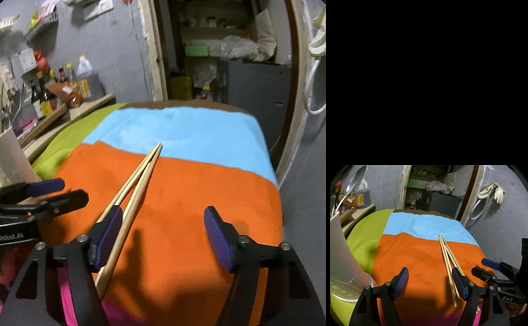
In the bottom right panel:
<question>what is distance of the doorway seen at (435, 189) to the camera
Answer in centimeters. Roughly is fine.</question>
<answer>Approximately 88 centimeters.</answer>
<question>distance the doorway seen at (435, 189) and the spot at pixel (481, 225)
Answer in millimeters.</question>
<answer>Estimated: 817 millimeters.</answer>
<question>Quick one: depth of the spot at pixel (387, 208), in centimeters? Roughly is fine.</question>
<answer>Approximately 51 centimeters.</answer>
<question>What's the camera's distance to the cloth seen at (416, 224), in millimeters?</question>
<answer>About 240 millimeters from the camera.</answer>
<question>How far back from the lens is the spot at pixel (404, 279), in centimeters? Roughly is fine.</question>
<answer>Somewhere near 10 centimeters.</answer>
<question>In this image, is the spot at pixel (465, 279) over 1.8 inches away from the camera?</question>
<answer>yes</answer>
